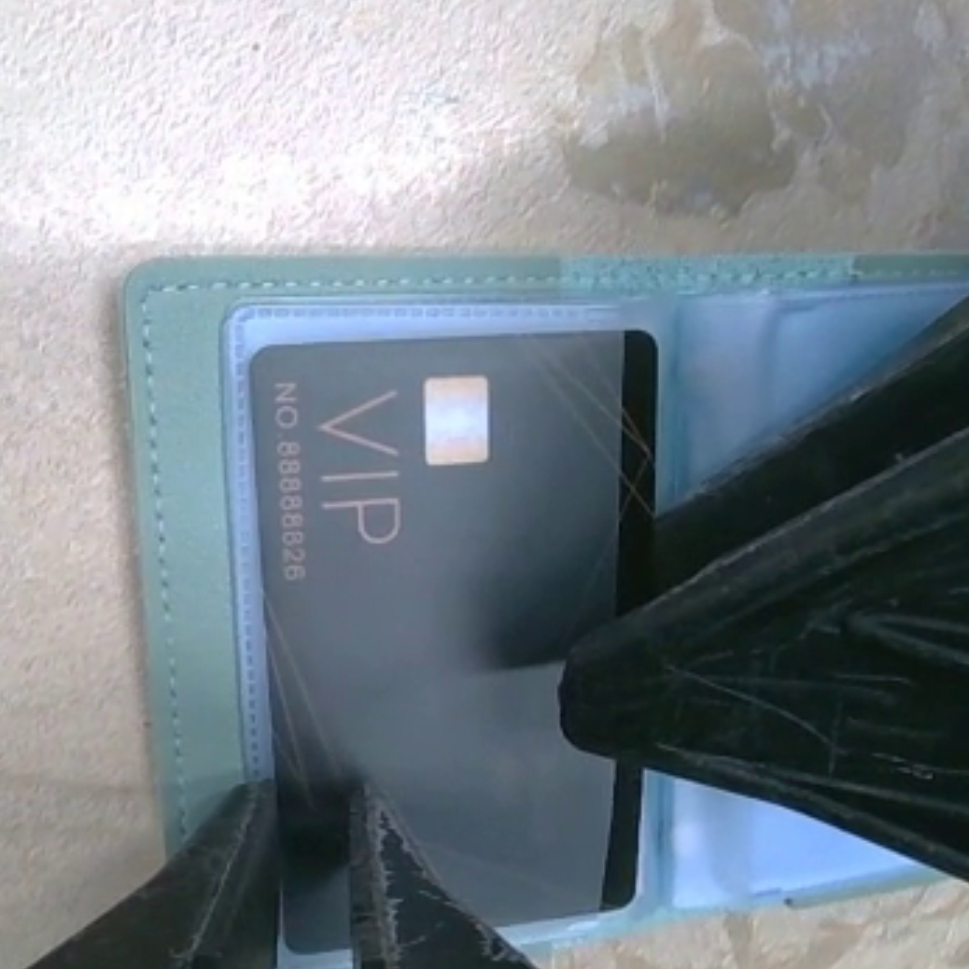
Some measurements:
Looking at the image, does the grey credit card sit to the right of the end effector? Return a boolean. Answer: true
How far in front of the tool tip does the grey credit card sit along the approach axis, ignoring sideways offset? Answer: Approx. 1.3 inches.
